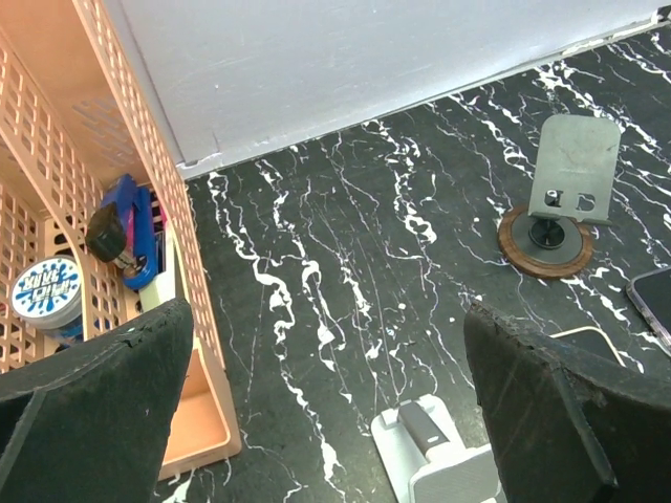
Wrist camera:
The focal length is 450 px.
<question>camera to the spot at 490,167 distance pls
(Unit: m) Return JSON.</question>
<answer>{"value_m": 0.539}</answer>
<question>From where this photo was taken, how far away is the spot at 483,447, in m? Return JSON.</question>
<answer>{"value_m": 0.274}</answer>
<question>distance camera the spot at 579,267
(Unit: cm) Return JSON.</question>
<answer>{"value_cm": 45.0}</answer>
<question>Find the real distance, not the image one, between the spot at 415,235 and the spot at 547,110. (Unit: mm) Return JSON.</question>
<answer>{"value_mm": 272}</answer>
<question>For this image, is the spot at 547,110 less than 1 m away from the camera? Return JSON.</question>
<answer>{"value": true}</answer>
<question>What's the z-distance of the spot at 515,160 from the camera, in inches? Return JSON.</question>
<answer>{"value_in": 21.4}</answer>
